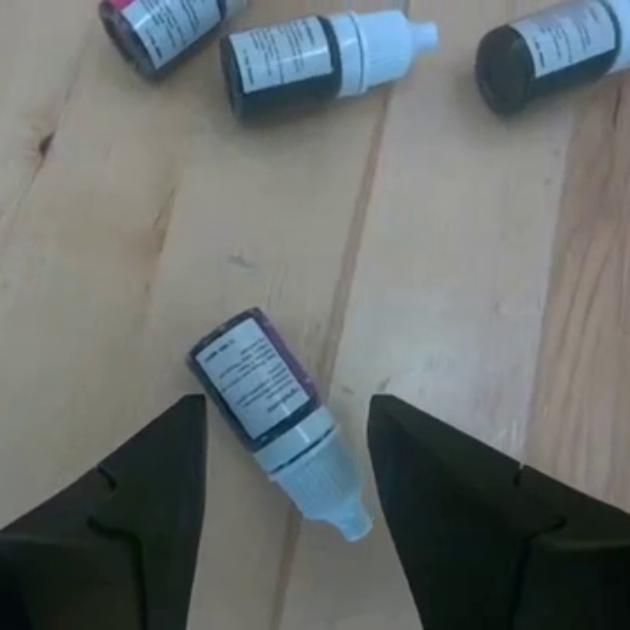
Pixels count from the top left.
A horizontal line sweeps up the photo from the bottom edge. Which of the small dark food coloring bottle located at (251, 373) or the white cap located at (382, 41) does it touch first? the small dark food coloring bottle
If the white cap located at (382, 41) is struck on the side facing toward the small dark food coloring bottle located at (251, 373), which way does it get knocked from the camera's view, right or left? right
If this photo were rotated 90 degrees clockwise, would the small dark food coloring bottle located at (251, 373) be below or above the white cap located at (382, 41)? above
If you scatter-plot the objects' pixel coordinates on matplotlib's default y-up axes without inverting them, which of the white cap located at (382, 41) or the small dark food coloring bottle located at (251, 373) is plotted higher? the small dark food coloring bottle
